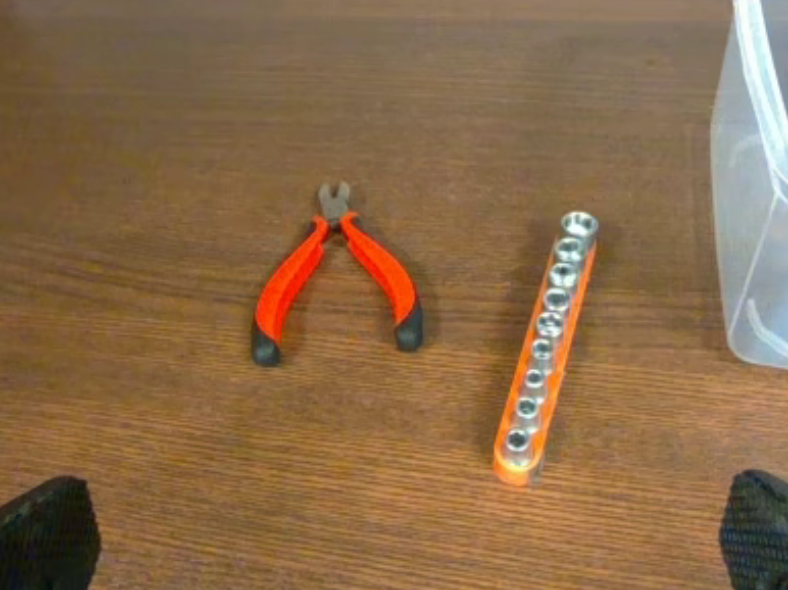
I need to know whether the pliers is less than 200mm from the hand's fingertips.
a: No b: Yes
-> a: No
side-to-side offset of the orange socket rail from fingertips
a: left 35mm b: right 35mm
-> b: right 35mm
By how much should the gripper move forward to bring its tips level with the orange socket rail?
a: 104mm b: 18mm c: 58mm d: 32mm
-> a: 104mm
